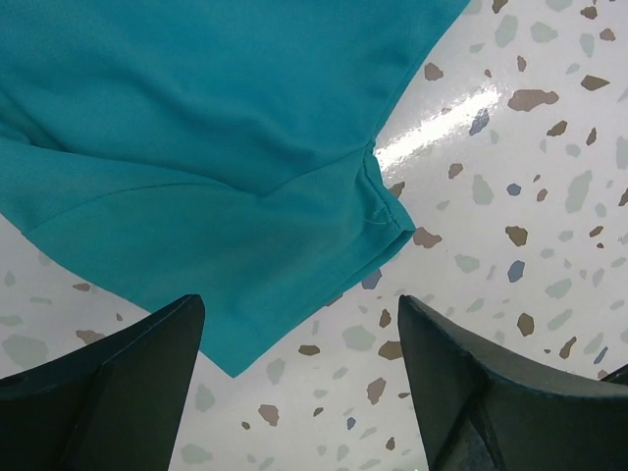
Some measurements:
extra depth of the spot at pixel (531,130) over the spot at pixel (229,99) (centimeters) = 4
distance camera to the spot at pixel (554,114) (centimeters) = 22
closer to viewer the spot at pixel (126,56) vs the spot at pixel (510,28) = spot at pixel (126,56)
